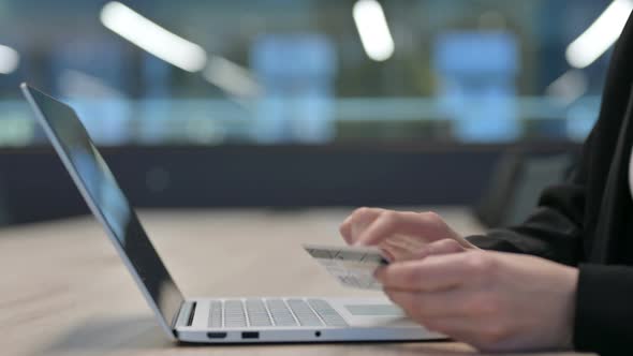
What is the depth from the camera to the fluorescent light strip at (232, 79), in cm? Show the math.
Opposite edges: (205, 64), (261, 93)
Real size across the view ≈ 32.9 cm
Size in pixels = √((261 − 205)² + (93 − 64)²) = 63 px
Focal length ≈ 820 px
Distance = focal length × real size / size in pixels = 820 × 32.9 / 63 = 428.2 cm
